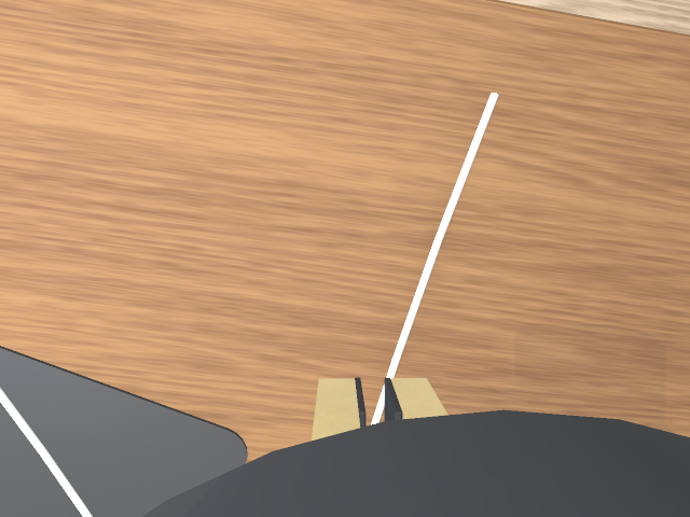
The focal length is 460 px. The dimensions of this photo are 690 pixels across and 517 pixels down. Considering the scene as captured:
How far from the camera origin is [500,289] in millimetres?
214

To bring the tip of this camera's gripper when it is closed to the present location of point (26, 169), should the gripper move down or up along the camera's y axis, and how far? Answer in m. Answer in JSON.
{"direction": "up", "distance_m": 0.081}

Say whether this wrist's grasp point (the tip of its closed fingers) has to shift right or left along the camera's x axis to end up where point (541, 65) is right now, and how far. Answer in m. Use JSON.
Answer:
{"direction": "right", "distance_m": 0.078}

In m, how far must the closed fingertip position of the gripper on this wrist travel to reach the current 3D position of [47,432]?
0.165

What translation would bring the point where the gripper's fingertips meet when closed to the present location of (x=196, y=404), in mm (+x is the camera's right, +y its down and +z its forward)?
(-76, 25, 80)

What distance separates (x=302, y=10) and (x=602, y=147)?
14.5 cm

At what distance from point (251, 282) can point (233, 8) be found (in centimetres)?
11.6

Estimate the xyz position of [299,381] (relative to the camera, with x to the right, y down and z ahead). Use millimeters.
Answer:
(-21, 58, 214)

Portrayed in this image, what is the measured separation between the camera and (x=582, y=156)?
208mm

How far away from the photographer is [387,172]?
203 millimetres

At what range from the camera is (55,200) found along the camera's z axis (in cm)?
19.6

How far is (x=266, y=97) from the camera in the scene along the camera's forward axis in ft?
0.642

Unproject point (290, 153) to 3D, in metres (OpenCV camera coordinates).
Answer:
(-0.024, -0.046, 0.199)

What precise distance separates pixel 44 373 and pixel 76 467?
0.047 meters

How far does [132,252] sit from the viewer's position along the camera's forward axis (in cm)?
20.1

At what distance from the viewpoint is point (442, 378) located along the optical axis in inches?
8.58

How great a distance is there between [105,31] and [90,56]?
12 millimetres

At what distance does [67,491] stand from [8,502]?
0.028m

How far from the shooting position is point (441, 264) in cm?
21.0

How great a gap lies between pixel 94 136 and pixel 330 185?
0.102m

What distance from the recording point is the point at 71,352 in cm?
20.5

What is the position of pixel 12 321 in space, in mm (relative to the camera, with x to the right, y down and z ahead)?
(-146, 28, 202)
